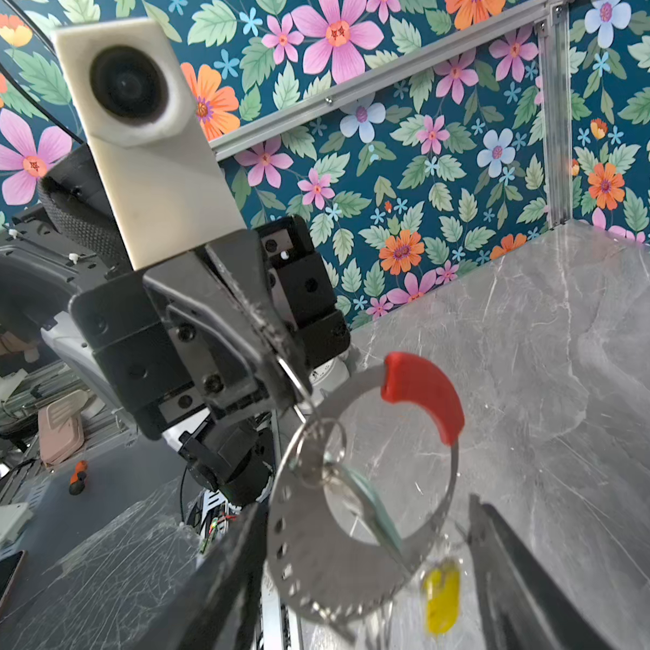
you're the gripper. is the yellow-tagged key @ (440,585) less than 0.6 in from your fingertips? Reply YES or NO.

NO

